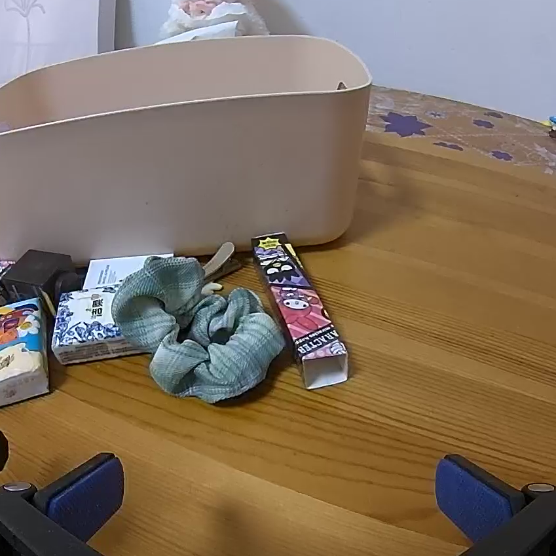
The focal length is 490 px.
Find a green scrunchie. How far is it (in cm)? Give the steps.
Pixel: (211, 334)
Edges: (151, 257), (243, 393)
Apparent size = √((243 - 151)² + (393 - 257)²) = 164 px
Physical size ≈ 8.3 cm
Depth = focal length · physical size / apparent size = 490 · 8.3 / 164 = 24.8 cm
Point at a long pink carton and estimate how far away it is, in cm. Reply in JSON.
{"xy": [300, 308], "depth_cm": 26.5}
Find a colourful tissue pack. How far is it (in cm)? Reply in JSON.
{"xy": [8, 354], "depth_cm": 24.6}
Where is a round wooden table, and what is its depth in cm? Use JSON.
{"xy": [519, 305], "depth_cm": 30.5}
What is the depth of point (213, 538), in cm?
20.1
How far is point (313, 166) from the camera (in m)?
0.287
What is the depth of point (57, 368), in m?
0.269
